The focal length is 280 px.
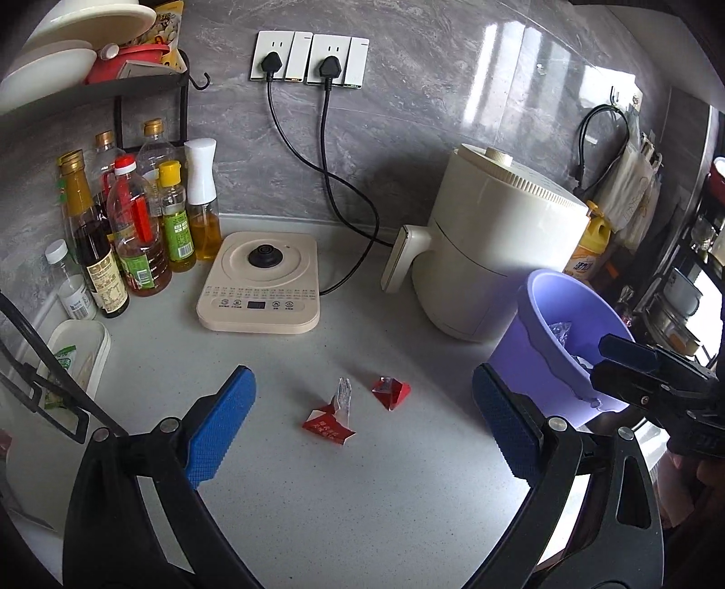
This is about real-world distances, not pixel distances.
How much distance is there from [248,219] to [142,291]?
233mm

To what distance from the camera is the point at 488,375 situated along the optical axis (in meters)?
0.096

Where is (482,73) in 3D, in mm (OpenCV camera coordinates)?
(204, -368, 332)

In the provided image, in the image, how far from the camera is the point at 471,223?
31.4cm

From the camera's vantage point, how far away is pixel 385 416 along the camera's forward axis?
11.55 inches

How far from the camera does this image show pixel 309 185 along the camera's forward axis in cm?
45.8

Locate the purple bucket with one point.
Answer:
(544,316)

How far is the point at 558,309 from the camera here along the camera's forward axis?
0.310 m

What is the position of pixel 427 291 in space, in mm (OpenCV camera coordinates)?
(100, 1, 412)

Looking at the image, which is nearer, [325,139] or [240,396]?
[240,396]

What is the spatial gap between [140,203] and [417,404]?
1.440 feet

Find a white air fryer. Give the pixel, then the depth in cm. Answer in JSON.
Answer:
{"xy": [499, 244], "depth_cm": 29.5}

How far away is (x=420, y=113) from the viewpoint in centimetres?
38.5

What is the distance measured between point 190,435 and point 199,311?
30.2 cm

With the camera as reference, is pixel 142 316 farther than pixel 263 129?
No

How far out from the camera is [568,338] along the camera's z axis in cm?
31.2

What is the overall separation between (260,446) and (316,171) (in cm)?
41.6

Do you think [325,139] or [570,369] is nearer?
[570,369]

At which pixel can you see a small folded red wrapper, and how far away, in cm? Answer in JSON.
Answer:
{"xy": [391, 392], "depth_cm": 31.4}

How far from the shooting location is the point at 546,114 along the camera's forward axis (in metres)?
0.371
